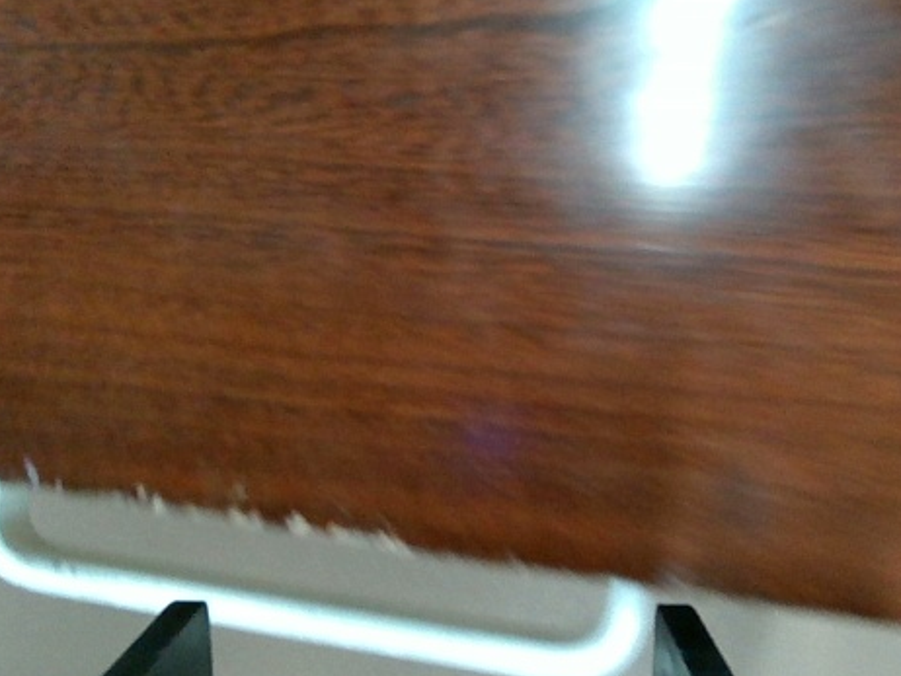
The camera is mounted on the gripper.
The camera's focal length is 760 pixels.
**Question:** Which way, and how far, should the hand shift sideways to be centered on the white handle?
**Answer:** Left by 0.101 m.

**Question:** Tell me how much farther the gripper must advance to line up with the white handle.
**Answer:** 0.019 m.

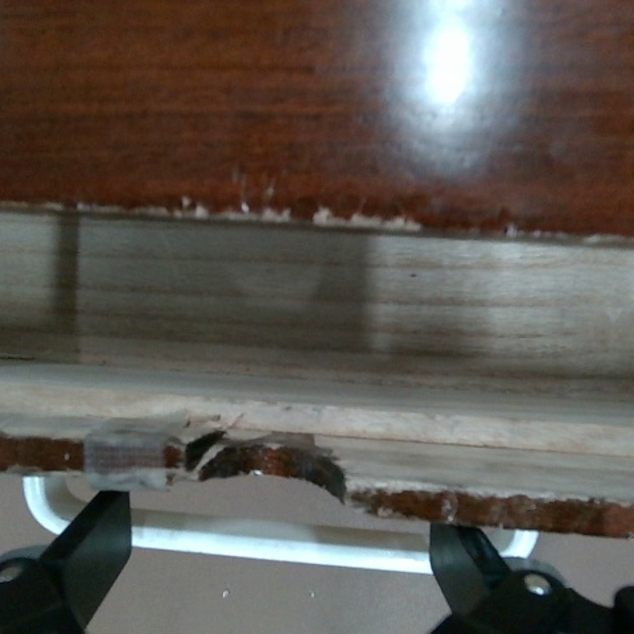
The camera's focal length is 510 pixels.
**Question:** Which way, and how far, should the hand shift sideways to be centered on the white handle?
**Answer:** Left by 0.049 m.

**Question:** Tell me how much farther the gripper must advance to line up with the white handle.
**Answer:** 0.037 m.

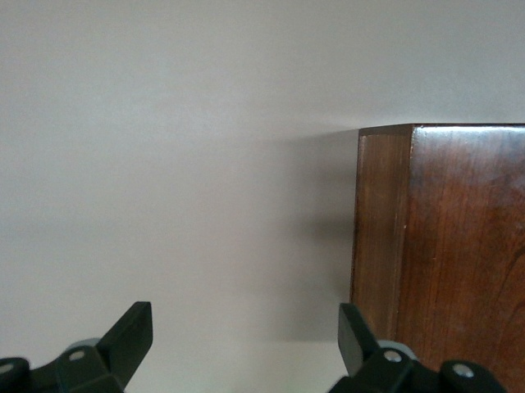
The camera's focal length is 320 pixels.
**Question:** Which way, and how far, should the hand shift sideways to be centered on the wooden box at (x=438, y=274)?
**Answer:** Right by 0.212 m.

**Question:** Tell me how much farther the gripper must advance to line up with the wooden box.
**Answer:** 0.201 m.

